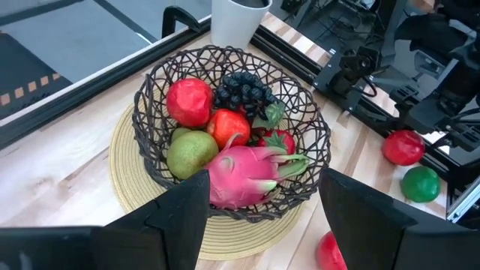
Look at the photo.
gap fingertips the pink dragon fruit at (x=247, y=176): 21.4 centimeters
